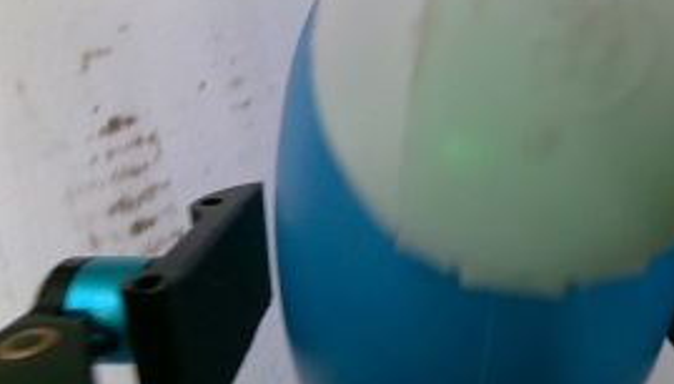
> what is distance of the surface at column 78, row 151 to the camera
approx. 24.9 centimeters
> what is distance of the surface at column 224, row 131 to the camera
approx. 24.1 centimeters
> what is distance of the surface at column 164, row 297 to the camera
approx. 7.7 centimeters
> what is distance of the surface at column 23, row 89 to the camera
approx. 25.7 centimeters
> what is distance of the surface at column 204, row 109 to the camera
approx. 24.4 centimeters
